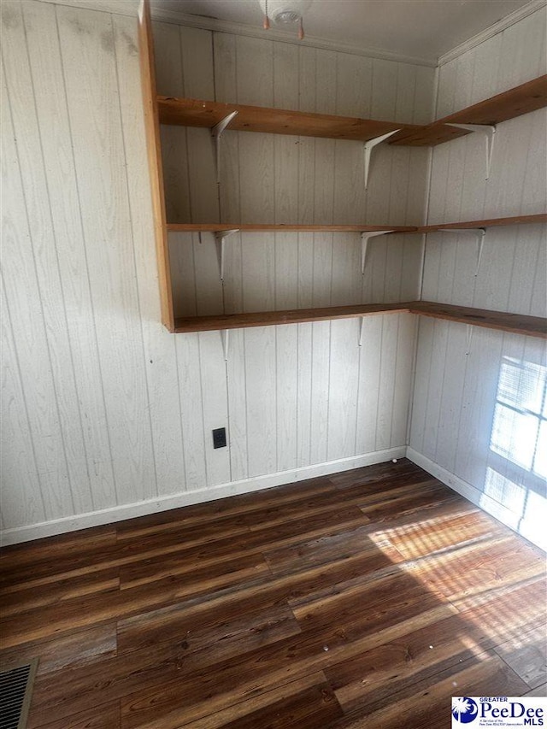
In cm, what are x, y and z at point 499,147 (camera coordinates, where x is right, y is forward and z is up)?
(114, 208, 109)

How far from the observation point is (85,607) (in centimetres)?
176

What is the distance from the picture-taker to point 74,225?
191 cm

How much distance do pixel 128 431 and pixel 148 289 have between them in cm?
77

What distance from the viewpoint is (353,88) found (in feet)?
7.39

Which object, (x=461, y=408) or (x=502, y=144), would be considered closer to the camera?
(x=502, y=144)

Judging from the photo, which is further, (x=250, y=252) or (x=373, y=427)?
(x=373, y=427)

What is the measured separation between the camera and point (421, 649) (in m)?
1.56

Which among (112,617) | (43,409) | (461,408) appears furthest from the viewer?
(461,408)

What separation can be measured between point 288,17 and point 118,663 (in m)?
2.50

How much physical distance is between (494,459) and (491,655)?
101 cm

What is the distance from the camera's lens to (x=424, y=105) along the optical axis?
2.43 metres

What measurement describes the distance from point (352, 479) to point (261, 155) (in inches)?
79.5

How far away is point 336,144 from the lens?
229 cm

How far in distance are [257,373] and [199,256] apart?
0.73m

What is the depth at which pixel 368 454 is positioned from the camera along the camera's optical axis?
9.40 feet

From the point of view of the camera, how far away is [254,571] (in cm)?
195

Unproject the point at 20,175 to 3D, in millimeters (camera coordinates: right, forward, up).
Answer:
(-1096, 1792, 820)

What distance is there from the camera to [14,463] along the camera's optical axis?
2051 mm

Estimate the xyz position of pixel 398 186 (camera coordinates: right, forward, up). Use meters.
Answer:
(0.76, 2.49, 1.07)

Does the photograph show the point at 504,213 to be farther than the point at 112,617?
Yes

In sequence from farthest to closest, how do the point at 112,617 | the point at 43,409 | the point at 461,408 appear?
the point at 461,408 > the point at 43,409 > the point at 112,617

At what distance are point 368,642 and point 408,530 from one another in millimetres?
747
